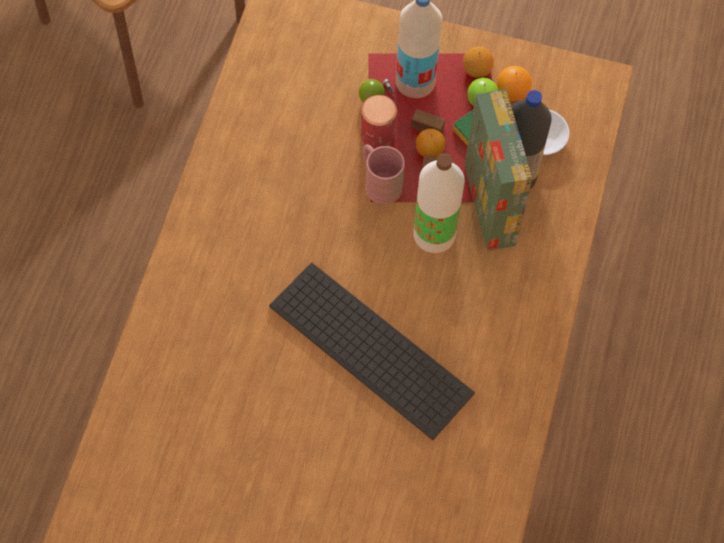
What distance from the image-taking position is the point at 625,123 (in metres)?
3.95

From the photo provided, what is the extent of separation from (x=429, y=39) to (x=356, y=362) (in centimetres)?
68.0

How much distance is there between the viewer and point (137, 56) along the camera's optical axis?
4.02 meters

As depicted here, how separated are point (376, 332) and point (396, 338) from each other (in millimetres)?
42

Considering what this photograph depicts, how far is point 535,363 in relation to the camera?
9.747 feet

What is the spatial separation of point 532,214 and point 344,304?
45.0cm

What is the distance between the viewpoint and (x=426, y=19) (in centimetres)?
300.2

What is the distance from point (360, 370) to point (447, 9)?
1.50 meters

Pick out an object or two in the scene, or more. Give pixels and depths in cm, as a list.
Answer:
- keyboard (372, 351): 295.8 cm
- can (378, 121): 307.7 cm

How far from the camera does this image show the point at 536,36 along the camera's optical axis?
4068 millimetres

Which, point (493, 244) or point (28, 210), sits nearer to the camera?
point (493, 244)

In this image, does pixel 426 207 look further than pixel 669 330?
No

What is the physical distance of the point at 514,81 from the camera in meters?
3.18

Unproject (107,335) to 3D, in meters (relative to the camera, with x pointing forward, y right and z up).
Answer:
(3.662, -0.631, -0.158)

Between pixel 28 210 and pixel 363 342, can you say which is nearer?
pixel 363 342

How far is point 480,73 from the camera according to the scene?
10.566 ft

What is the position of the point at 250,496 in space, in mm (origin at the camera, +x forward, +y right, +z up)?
(2841, -214, -433)

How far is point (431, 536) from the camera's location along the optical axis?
9.230ft
